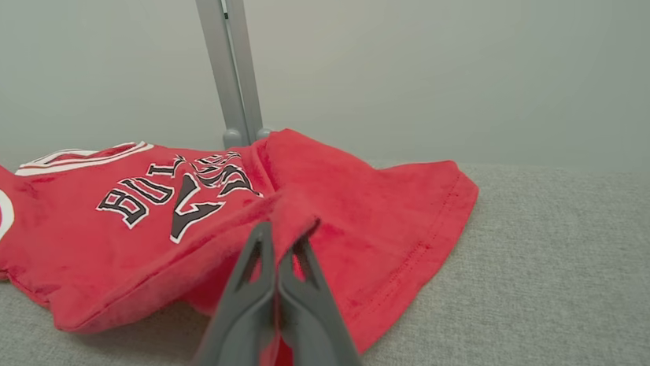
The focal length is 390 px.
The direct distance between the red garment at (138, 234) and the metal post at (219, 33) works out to 46.9 centimeters.
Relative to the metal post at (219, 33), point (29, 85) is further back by 10.2 centimeters.
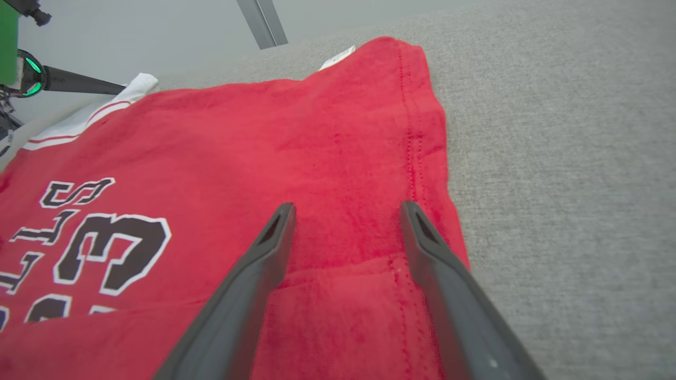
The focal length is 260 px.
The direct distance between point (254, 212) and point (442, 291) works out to 9.2 centimeters.
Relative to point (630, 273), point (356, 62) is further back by 8.8 centimeters.
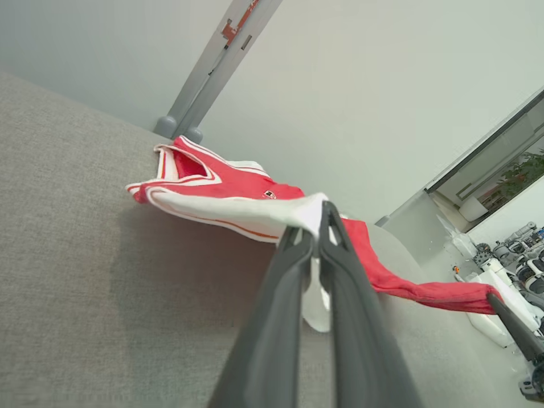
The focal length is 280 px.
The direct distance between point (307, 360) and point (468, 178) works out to 492.3 centimeters.
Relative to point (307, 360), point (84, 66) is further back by 30.5 centimeters.
